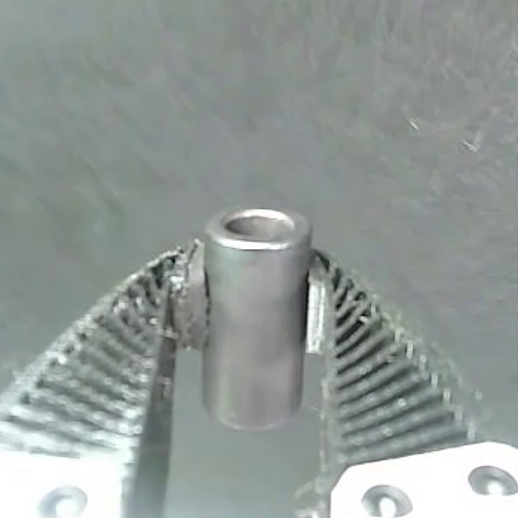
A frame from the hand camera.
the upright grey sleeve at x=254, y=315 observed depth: 12.2 cm.
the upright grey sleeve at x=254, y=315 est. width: 1.9 cm.
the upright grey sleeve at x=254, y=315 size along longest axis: 4.2 cm.
